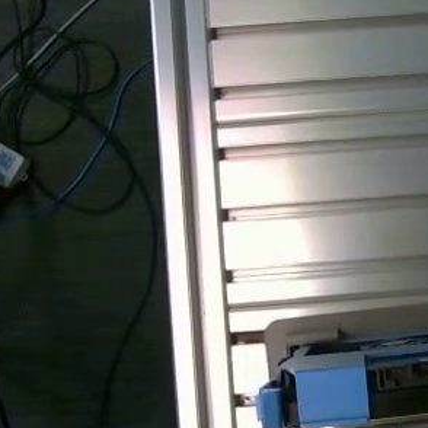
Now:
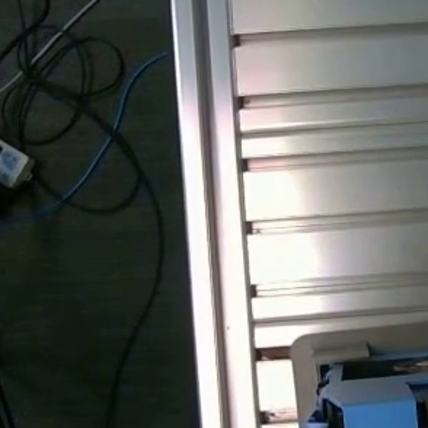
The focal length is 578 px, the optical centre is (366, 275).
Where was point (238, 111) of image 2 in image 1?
[214, 102]
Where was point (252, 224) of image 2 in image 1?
[228, 212]
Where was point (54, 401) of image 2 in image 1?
[48, 399]
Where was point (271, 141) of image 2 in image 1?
[248, 131]
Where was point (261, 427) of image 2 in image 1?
[235, 409]
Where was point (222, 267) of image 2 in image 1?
[199, 253]
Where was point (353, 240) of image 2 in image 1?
[328, 227]
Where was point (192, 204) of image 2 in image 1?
[171, 192]
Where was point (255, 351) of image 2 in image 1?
[230, 335]
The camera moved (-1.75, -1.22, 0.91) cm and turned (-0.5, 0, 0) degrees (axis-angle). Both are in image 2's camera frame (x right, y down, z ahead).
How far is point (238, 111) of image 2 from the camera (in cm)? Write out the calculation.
Same point in image 1: (214, 102)
Lens distortion: small
With the camera's turn undone = (214, 102) rotated by (0.5, 0, 0) degrees = (214, 96)
Shift in x = 214 - 238 = -24 px
Pixels from centre = 214 - 366 = -152 px
Depth = (focal length · move right - pixels from centre · move ahead) / shift = (578 · (-1.75) - (-152) · 0.91) / (-24) = (-1011.5 - (-138.32)) / (-24) = -873.18 / (-24) = 36.4 cm
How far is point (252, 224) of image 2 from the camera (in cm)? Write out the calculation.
Same point in image 1: (228, 212)
Lens distortion: small
With the camera's turn undone = (228, 212) rotated by (0.5, 0, 0) degrees = (228, 207)
Shift in x = 228 - 252 = -24 px
Pixels from centre = 228 - 366 = -138 px
Depth = (focal length · move right - pixels from centre · move ahead) / shift = (578 · (-1.75) - (-138) · 0.91) / (-24) = (-1011.5 - (-125.58)) / (-24) = -885.92 / (-24) = 36.9 cm
